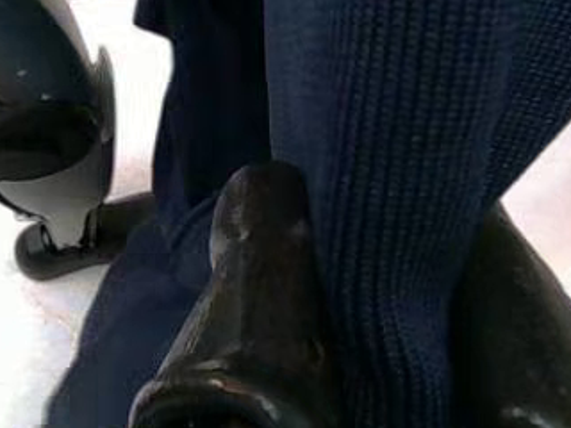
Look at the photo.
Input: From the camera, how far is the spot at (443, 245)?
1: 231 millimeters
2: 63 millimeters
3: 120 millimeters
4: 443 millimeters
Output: 2
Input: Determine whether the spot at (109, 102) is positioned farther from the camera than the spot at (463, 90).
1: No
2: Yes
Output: 2
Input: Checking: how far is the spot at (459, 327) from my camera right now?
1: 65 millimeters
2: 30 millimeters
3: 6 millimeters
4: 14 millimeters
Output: 1
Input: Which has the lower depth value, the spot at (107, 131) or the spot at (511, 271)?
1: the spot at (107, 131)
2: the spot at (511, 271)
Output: 2
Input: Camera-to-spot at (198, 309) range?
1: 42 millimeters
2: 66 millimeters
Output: 2
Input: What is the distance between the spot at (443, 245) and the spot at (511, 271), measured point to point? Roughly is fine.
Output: 8 millimeters
